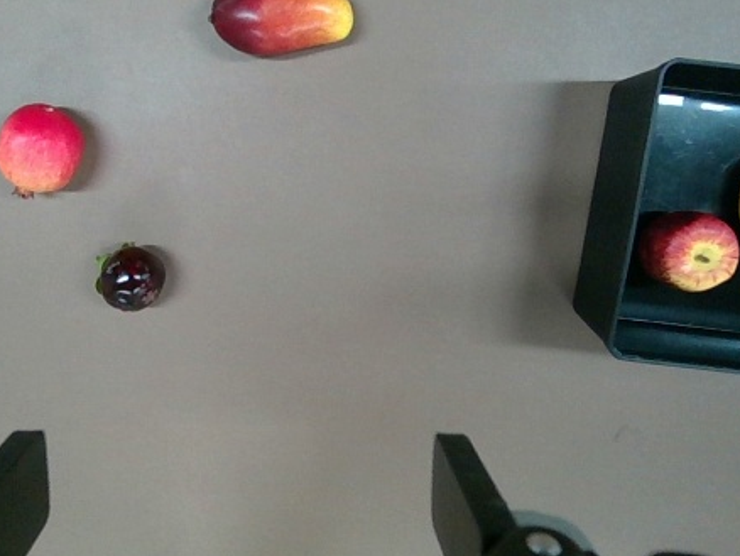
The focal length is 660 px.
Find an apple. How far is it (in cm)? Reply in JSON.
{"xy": [690, 250], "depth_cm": 55.1}
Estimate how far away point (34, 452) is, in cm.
14.3
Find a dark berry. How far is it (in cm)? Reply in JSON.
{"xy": [130, 272], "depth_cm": 59.8}
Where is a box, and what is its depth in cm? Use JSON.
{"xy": [690, 124], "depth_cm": 59.5}
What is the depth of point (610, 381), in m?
0.637
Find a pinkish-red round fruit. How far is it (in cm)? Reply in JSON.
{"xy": [41, 141], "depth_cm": 56.3}
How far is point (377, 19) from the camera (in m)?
0.598
